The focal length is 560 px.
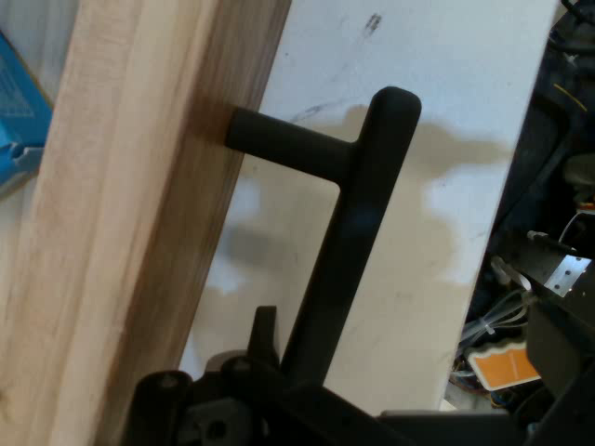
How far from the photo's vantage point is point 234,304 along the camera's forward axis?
0.25 metres

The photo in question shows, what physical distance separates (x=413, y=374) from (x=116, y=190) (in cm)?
17.4

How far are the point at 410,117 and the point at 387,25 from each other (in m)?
0.10

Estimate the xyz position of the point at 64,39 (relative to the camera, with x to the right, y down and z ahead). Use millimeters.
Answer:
(-101, -79, 246)

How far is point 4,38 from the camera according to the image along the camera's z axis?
24.4 cm

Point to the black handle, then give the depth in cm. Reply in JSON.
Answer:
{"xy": [358, 232], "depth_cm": 15.8}

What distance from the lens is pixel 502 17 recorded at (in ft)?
0.75

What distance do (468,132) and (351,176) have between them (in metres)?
0.10

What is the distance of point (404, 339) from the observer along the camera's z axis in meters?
0.25

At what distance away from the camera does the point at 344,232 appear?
6.21 inches

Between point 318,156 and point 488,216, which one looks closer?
point 318,156

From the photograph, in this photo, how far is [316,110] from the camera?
0.784ft

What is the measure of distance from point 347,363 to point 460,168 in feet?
0.32

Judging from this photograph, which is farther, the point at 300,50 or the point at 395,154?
the point at 300,50

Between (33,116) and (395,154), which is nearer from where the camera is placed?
(395,154)

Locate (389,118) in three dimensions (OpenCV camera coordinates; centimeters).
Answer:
(2.5, -2.8, 15.3)

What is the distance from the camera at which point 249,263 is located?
0.25 m

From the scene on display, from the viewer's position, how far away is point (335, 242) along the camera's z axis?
15.9cm
